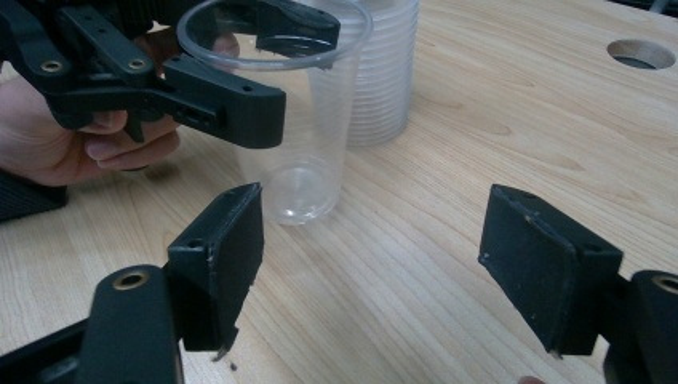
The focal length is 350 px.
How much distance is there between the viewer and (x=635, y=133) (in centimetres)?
24.2

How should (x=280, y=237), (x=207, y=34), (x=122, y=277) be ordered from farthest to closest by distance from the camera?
1. (x=280, y=237)
2. (x=207, y=34)
3. (x=122, y=277)

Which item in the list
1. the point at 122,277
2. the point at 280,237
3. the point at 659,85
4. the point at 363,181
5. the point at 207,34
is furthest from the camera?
the point at 659,85

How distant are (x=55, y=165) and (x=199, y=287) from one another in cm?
19.5

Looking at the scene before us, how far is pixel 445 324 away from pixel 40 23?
0.208 m

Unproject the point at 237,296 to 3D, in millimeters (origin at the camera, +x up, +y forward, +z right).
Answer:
(-24, 80, -23)

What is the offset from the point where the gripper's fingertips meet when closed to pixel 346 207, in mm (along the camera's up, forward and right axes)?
(-3, 105, -4)

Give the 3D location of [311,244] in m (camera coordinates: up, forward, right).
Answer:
(-0.030, 0.202, -0.016)

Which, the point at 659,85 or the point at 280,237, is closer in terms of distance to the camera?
the point at 280,237

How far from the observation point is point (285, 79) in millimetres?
131

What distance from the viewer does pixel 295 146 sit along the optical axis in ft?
0.516

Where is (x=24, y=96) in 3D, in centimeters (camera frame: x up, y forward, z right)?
(4.5, 16.3, -14.8)

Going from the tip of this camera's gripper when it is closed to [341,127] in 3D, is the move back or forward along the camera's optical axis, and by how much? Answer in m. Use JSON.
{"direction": "forward", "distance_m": 0.051}

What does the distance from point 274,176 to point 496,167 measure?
0.149m

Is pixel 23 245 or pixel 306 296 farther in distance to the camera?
pixel 23 245

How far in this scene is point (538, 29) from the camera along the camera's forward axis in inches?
13.39

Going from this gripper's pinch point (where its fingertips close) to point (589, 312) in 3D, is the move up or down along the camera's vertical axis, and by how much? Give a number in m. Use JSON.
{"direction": "down", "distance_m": 0.018}

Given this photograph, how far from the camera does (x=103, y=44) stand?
0.116 meters

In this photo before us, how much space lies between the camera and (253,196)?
0.091m

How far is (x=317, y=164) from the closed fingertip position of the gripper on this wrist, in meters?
0.064

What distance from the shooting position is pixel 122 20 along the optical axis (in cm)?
15.3

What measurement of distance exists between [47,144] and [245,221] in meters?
0.169

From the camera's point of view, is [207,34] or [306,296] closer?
[207,34]

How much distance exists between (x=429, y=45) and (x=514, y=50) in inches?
3.02

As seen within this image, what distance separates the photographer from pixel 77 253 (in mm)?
207

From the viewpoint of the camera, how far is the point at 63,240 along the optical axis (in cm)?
21.3

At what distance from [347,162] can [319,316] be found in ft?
0.352
